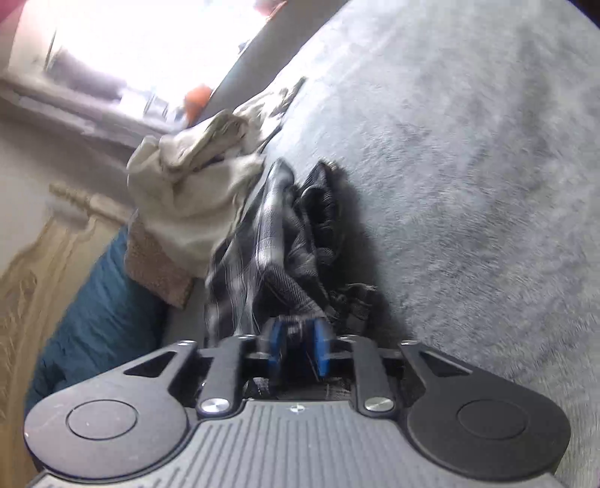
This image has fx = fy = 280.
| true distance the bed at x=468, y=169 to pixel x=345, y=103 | 9 inches. |
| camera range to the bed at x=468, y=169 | 6 inches. |
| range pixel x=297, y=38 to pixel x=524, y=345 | 61 inches. |
